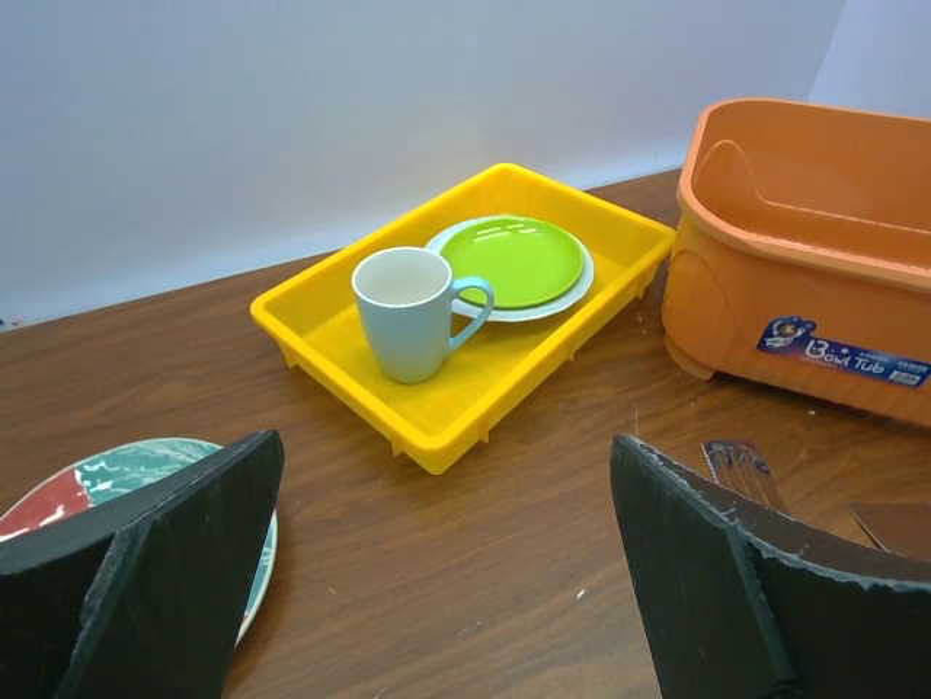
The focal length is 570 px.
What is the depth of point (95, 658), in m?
0.075
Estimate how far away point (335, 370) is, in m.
0.458
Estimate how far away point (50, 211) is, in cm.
56.1
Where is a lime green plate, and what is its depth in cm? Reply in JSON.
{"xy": [514, 259], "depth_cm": 59.3}
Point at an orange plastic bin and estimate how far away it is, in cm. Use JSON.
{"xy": [815, 262], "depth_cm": 38.5}
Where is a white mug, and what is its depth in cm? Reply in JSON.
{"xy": [406, 310], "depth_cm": 44.7}
